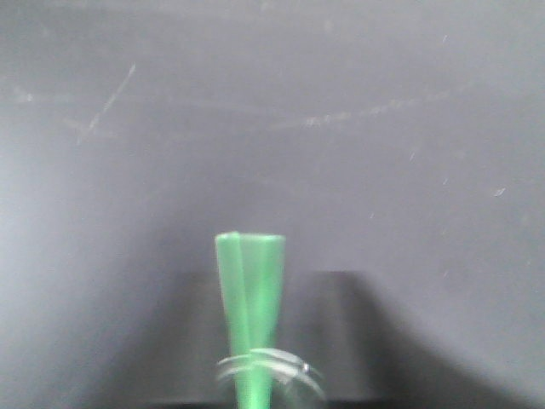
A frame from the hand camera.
Q: Please tell me whether point 321,188 or the green spoon at pixel 249,290 is farther from the camera. Answer in a sentence.
A: Point 321,188 is the more distant one.
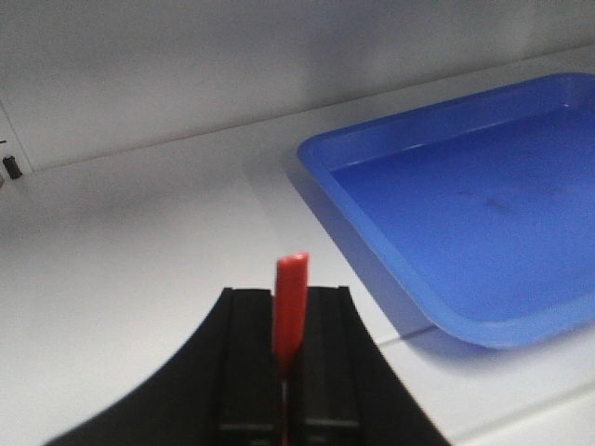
Q: Please tell me whether point 59,21 or the red spoon at pixel 291,279 is farther from the camera. Answer in a sentence.
A: Point 59,21 is the more distant one.
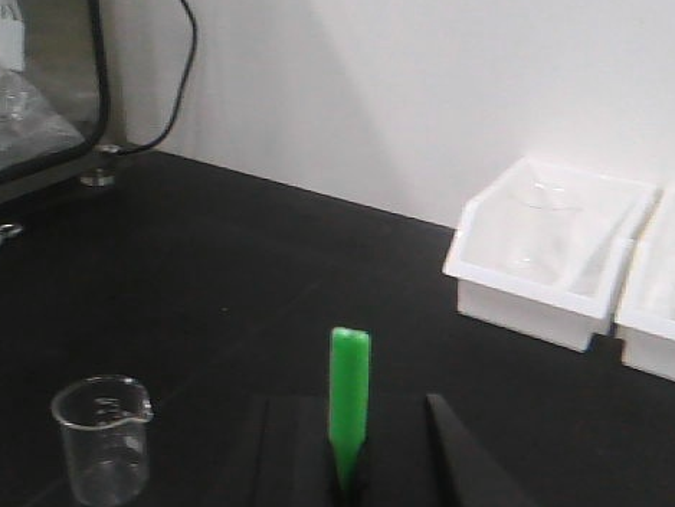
Q: Please tell me whether point 487,357 or the green spoon at pixel 349,368 is farther from the camera. Answer in a sentence.
A: Point 487,357 is the more distant one.
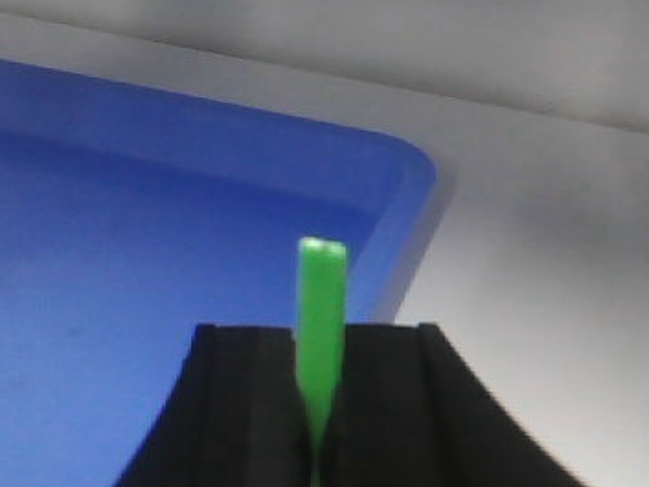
Q: Please tell me whether point 166,114 or the green spoon at pixel 320,280 is farther from the camera. Answer in a sentence.
A: Point 166,114 is the more distant one.
